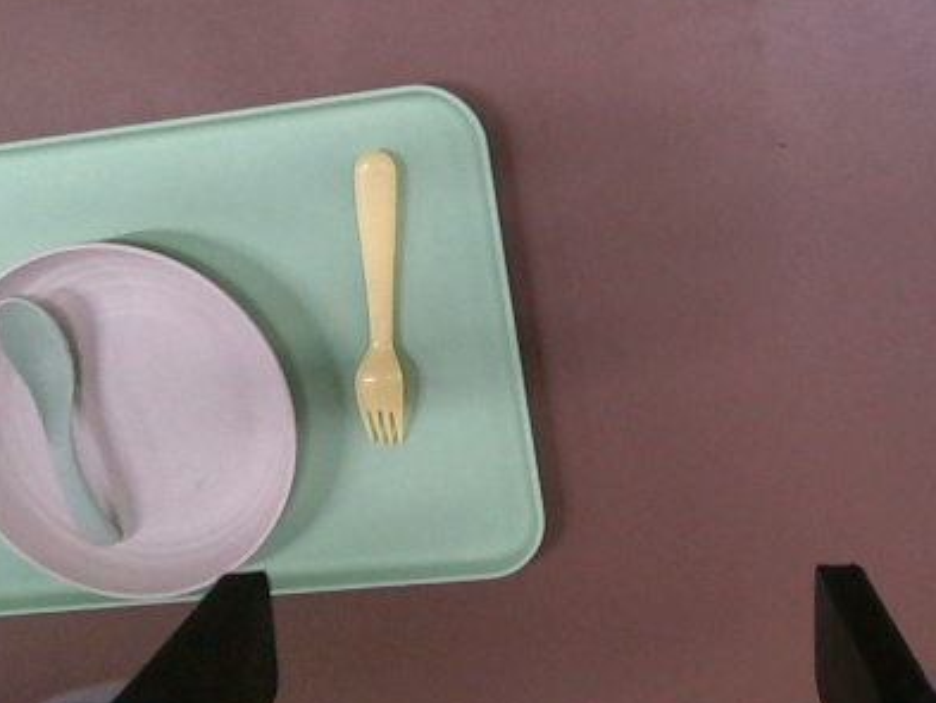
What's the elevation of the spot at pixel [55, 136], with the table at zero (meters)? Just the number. 0.000
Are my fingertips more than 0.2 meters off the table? Yes
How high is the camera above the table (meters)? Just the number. 0.462
